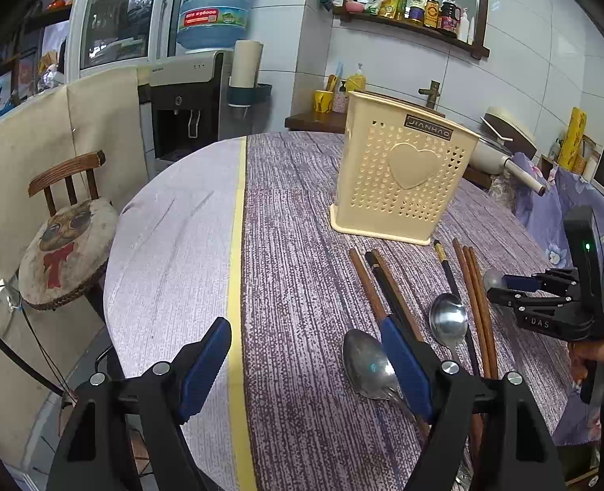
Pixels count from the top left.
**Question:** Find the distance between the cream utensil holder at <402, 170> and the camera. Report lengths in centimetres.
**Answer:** 22.3 cm.

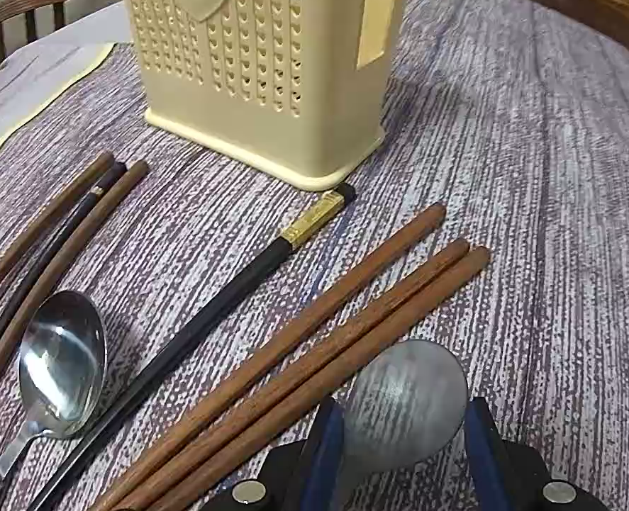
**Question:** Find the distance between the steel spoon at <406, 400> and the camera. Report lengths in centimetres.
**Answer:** 12.4 cm.

